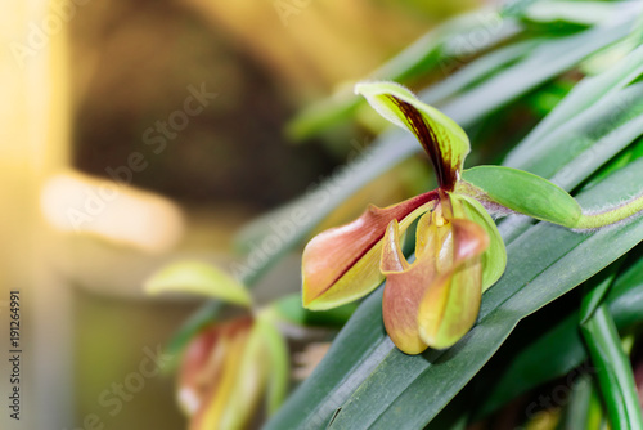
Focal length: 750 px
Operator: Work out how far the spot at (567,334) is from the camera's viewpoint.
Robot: 29.0 cm
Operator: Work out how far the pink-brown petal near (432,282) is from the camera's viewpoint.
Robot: 23.4 cm
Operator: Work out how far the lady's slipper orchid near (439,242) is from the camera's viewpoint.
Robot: 24.6 cm
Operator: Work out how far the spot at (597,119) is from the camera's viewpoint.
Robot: 27.9 cm
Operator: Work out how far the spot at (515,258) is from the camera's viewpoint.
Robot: 25.6 cm
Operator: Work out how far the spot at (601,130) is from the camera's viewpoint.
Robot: 27.6 cm
